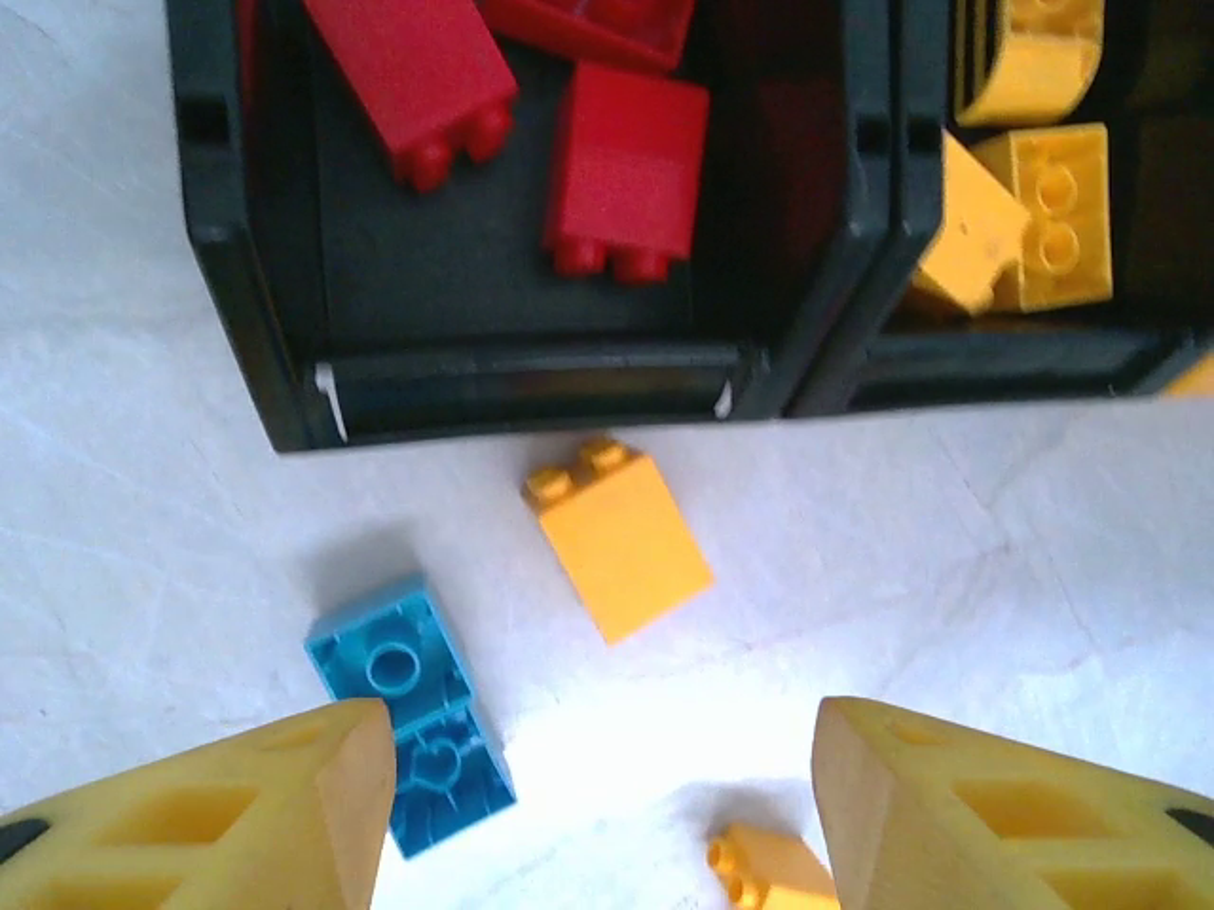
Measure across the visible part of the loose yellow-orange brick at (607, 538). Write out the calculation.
Physical size ≈ 3.2 cm
Opposite edges: (561, 564), (674, 502)
Size in pixels = sqrt((674 - 561)^2 + (564 - 502)^2) = 129 px
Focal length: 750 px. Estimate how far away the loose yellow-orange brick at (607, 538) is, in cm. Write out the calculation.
Distance = focal length * physical size / size in pixels = 750 * 3.2 / 129 = 18.6 cm
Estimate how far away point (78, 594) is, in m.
0.18
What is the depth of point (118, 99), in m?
0.17
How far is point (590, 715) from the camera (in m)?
0.22
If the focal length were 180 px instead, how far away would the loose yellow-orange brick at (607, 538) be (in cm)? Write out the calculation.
Distance = focal length * physical size / size in pixels = 180 * 3.2 / 129 = 4.5 cm
